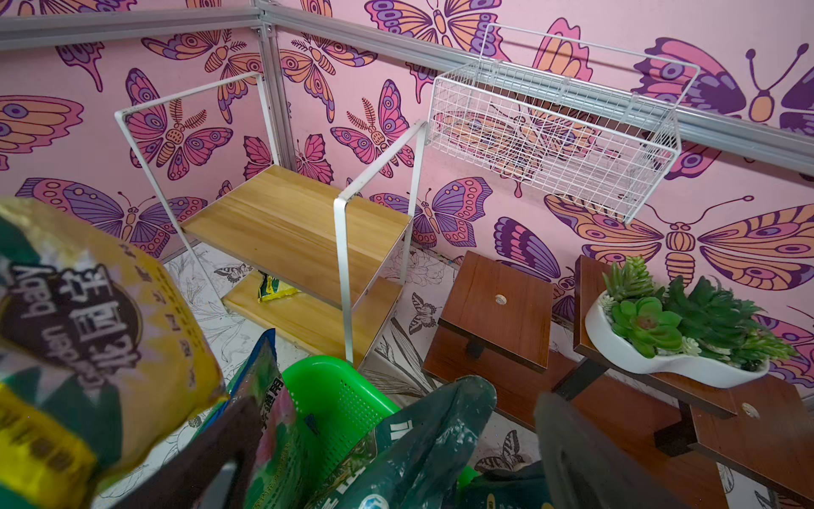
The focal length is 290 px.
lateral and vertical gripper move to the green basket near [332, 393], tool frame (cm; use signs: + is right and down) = (-10, 28)
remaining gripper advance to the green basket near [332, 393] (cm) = 23
